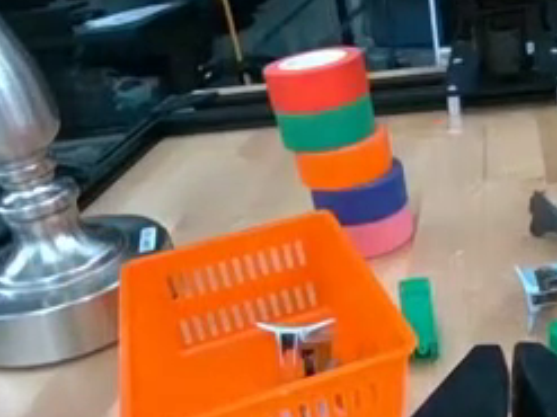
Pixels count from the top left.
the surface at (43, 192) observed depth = 446 mm
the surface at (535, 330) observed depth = 354 mm
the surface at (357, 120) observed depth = 424 mm
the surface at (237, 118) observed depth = 784 mm
